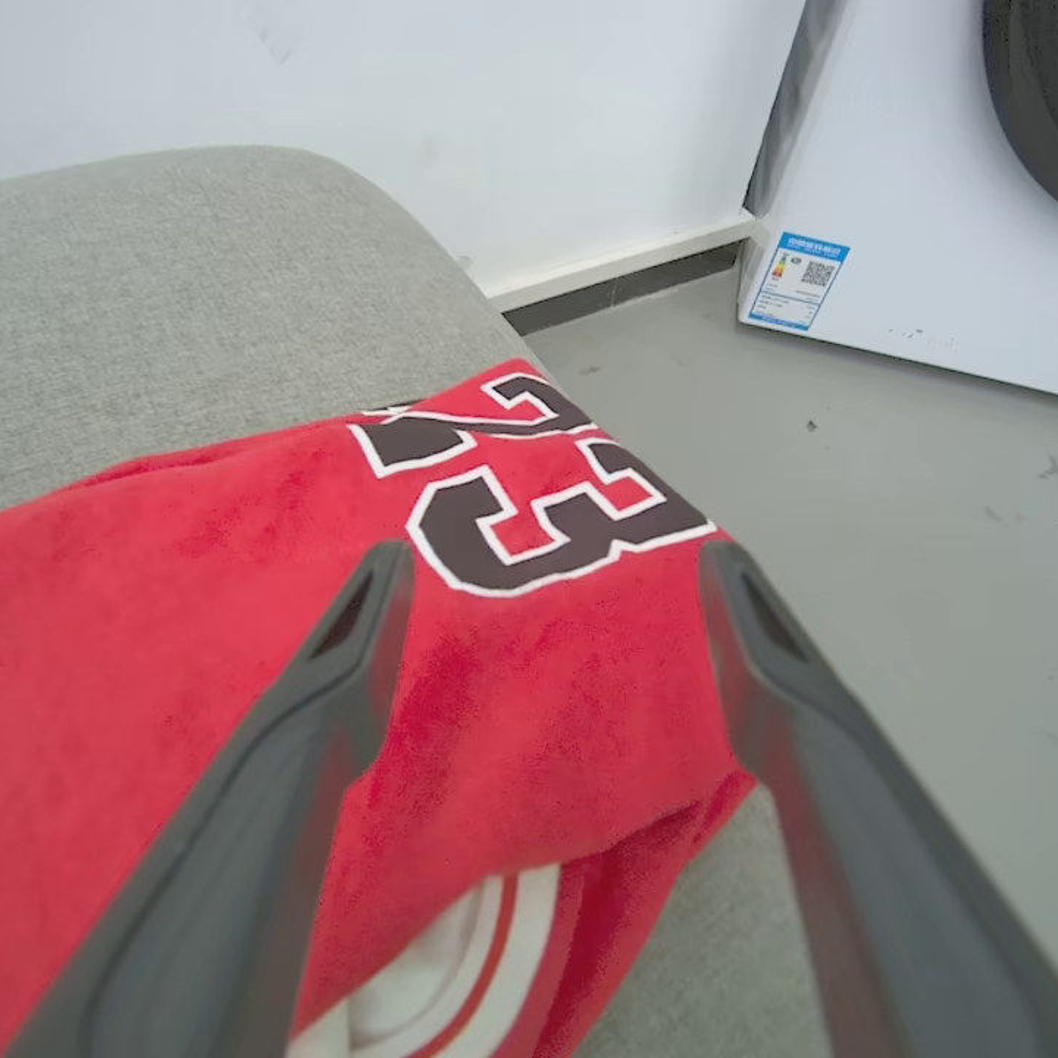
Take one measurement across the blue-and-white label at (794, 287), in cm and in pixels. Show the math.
Actual size ≈ 10.9 cm
Endpoints: (775, 328), (816, 240)
Size in the image = sqrt((816 - 775)^2 + (328 - 240)^2) = 97 px
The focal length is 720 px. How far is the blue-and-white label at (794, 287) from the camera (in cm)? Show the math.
Depth = focal length * actual size / size in the image = 720 * 10.9 / 97 = 80.9 cm
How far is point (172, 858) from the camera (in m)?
0.061
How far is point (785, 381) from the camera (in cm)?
84.8
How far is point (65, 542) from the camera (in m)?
0.158
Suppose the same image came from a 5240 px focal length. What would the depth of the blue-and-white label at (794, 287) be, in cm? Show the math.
Depth = focal length * actual size / size in the image = 5240 * 10.9 / 97 = 588.8 cm
